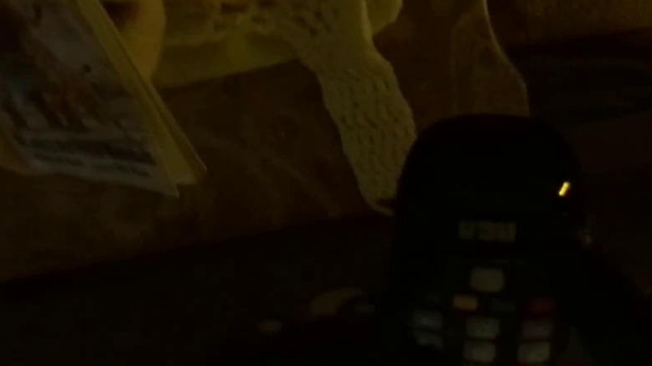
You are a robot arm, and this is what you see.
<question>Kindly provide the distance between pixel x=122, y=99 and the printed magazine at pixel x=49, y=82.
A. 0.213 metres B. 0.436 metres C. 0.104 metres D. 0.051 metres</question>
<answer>D</answer>
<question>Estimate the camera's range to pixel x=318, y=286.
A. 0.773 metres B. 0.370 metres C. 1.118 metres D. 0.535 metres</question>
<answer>B</answer>
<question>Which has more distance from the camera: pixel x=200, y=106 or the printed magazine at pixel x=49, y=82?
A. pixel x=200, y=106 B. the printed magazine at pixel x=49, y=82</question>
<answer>A</answer>
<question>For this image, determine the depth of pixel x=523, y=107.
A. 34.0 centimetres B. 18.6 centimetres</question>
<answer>A</answer>
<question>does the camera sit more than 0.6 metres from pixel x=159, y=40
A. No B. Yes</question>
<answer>A</answer>
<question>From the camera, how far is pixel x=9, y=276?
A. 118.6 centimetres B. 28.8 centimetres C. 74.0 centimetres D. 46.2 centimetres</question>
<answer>D</answer>
